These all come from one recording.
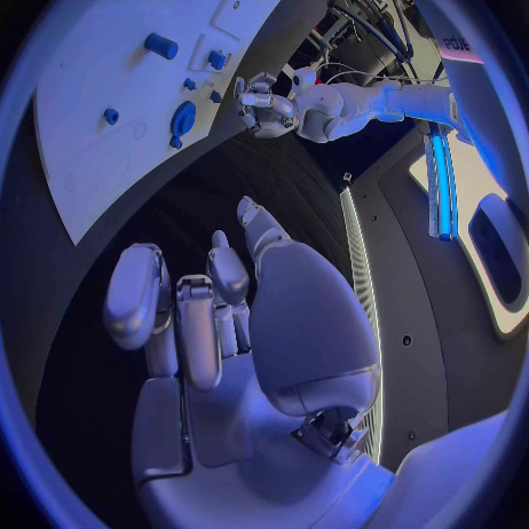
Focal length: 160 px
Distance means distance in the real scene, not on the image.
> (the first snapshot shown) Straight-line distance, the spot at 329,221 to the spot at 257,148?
1.05 m
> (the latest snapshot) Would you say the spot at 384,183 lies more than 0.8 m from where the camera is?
yes
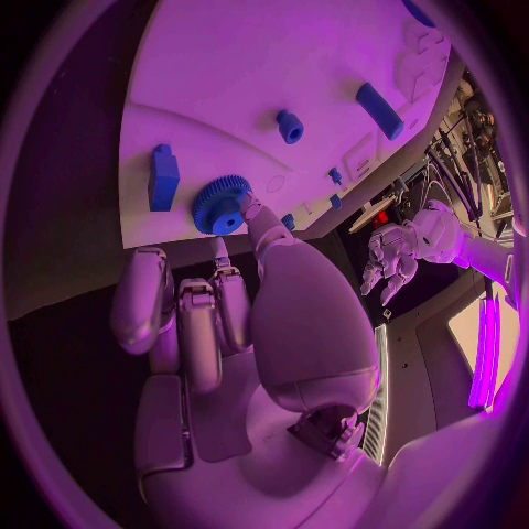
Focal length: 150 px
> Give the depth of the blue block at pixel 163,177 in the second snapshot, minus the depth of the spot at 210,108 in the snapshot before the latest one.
-0.22 m
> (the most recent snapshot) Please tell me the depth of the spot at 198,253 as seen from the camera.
0.21 m
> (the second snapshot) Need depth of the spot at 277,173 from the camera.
0.14 m
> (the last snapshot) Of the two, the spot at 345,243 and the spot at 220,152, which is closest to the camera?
the spot at 220,152
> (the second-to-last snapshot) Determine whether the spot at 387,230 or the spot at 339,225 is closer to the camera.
the spot at 387,230
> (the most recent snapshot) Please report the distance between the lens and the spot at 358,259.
2.33 m
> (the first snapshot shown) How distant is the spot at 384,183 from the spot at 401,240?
0.99 m
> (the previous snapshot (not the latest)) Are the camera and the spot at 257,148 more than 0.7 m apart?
yes
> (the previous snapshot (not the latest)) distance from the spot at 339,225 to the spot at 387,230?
0.65 m
